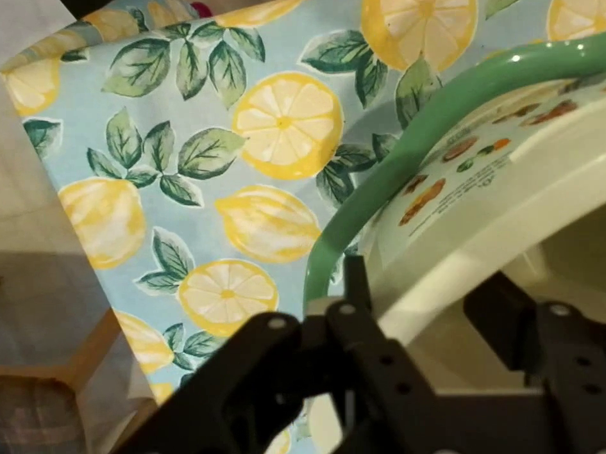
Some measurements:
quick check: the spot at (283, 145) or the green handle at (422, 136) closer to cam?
green handle at (422, 136)
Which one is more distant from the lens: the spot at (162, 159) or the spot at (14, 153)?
spot at (14, 153)
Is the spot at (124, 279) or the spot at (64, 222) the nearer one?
spot at (124, 279)
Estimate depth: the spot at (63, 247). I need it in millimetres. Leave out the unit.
1259
